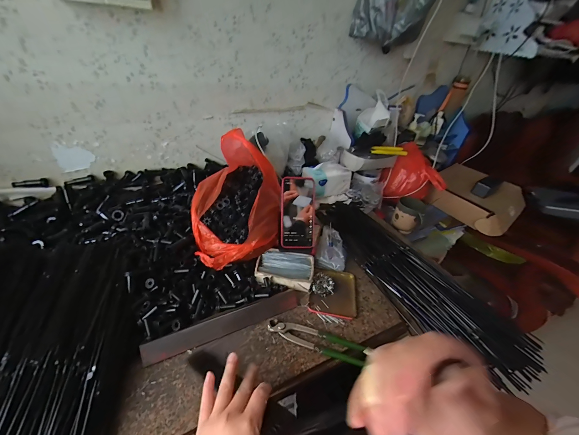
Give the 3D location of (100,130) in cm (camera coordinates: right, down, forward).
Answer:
(-48.9, -22.6, 65.0)

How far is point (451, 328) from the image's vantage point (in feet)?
1.587

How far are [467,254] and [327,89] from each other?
51.42 inches

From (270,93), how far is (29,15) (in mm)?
543

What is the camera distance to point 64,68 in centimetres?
55.4

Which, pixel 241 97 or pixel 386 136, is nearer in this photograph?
pixel 241 97

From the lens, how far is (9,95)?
0.537 metres

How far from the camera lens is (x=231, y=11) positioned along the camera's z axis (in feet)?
2.073

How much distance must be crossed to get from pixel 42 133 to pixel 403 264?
3.004 ft

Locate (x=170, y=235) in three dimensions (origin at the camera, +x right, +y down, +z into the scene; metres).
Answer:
(-0.256, 0.039, 0.538)

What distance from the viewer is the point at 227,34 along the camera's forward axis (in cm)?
65.8

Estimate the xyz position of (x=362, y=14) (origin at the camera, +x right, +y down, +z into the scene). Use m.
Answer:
(0.215, -0.594, 0.734)

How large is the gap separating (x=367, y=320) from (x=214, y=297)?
0.319 m

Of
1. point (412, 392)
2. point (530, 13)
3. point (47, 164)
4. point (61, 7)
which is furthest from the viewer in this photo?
point (530, 13)

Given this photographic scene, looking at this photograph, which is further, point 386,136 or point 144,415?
point 386,136

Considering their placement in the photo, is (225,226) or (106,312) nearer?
(106,312)

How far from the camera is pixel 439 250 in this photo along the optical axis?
107.9 centimetres

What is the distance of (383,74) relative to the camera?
951 mm

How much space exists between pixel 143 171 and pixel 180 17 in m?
0.410

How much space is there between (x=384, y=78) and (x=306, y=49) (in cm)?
35.6

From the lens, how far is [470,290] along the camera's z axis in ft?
4.369

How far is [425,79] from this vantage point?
3.478ft

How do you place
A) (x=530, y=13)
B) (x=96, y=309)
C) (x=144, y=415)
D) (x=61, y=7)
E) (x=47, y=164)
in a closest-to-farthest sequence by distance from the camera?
(x=144, y=415) < (x=96, y=309) < (x=61, y=7) < (x=47, y=164) < (x=530, y=13)
